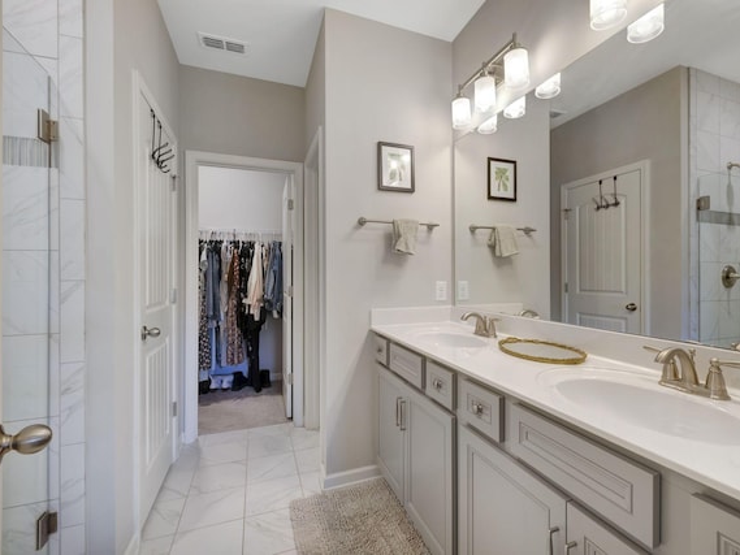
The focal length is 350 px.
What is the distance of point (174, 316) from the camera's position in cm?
234

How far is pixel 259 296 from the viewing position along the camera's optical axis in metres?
3.56

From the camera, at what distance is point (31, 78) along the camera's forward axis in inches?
48.1

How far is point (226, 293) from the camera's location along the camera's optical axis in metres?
3.61

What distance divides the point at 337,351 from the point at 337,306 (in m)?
0.26

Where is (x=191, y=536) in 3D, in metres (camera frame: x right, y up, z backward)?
(-0.82, -1.20, -1.65)

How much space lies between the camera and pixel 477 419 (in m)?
1.11

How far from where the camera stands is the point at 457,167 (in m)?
2.14

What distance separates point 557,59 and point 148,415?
2.56 metres

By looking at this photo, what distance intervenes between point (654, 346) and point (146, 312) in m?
2.13

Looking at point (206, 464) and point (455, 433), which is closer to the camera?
point (455, 433)

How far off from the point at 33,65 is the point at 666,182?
2137 millimetres

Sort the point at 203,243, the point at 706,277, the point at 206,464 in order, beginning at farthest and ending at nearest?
the point at 203,243, the point at 206,464, the point at 706,277

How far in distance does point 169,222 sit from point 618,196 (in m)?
2.38

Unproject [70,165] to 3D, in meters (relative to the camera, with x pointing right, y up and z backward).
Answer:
(-1.07, 0.40, -1.30)

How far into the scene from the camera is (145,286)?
173 centimetres

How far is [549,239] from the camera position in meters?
1.55

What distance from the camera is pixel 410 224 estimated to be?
6.53 ft

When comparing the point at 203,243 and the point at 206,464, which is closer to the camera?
the point at 206,464

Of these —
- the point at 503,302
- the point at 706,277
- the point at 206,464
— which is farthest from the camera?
the point at 206,464

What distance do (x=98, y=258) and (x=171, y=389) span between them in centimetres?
125

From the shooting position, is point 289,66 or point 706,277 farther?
point 289,66

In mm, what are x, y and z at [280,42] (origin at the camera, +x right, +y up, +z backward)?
(-569, 1515, -2254)
